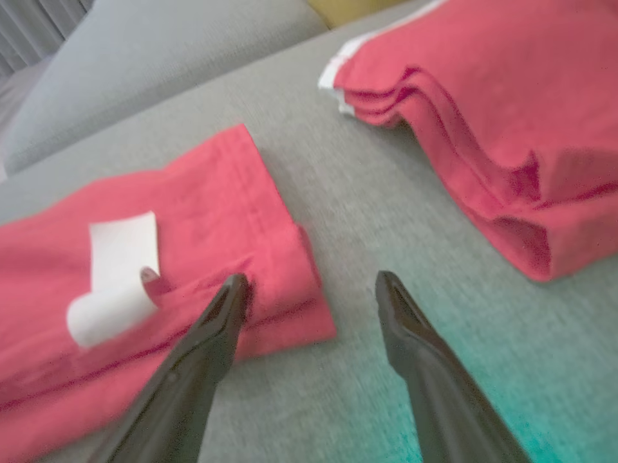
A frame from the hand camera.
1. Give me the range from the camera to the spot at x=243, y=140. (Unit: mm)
Estimated at 154 millimetres.
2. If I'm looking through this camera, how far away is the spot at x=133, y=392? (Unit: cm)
It's about 9.5 centimetres away.
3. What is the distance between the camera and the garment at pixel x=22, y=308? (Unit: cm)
About 11.7 centimetres.
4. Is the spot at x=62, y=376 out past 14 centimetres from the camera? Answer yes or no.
No.
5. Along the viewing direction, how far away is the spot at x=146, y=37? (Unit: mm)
Roughly 520 millimetres from the viewpoint.
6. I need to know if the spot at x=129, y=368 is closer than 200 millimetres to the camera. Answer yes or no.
Yes.
